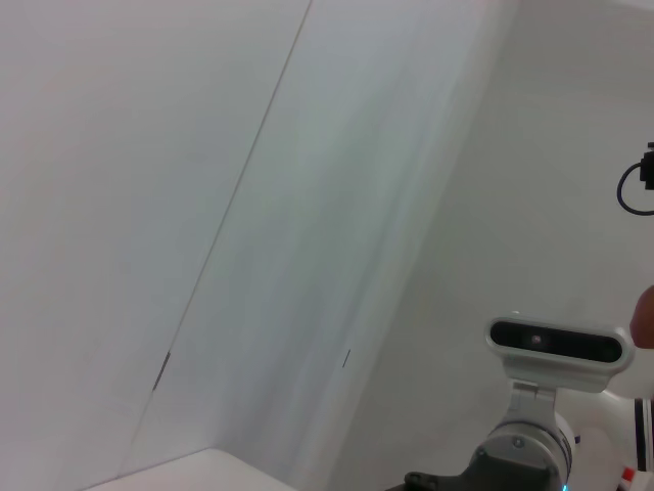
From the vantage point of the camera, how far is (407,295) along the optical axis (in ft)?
6.028

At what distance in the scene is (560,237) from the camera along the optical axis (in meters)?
1.763

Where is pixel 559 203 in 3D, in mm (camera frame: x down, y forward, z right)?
(-130, 1778, 677)

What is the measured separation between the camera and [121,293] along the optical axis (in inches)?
22.66

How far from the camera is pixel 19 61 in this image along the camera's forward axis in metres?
0.397

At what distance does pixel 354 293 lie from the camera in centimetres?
132.0

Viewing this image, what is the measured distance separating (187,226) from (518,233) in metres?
1.352

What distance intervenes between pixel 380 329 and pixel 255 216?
3.308 feet

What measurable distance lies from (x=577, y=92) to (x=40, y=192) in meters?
1.714

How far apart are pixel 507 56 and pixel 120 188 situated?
5.345 feet

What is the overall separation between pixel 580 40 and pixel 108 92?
67.66 inches

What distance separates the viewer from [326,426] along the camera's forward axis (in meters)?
1.522

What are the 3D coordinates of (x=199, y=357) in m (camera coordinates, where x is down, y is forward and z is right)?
(0.134, 0.767, -0.149)

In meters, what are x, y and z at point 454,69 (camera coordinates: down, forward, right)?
(-0.405, 1.411, 0.301)

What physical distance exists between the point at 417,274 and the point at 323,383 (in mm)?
598

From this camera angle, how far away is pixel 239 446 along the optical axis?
101.6cm

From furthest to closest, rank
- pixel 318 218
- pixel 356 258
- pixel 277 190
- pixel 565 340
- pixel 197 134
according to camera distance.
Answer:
1. pixel 356 258
2. pixel 318 218
3. pixel 277 190
4. pixel 197 134
5. pixel 565 340

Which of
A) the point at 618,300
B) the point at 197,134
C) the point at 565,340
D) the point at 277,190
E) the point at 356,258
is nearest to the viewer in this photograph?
the point at 565,340

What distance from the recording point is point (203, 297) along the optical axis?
72.0cm

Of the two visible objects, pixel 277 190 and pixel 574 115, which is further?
pixel 574 115

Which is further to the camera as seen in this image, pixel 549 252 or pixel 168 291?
pixel 549 252

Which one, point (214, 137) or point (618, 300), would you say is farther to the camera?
point (618, 300)

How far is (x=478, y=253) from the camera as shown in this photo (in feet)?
5.933
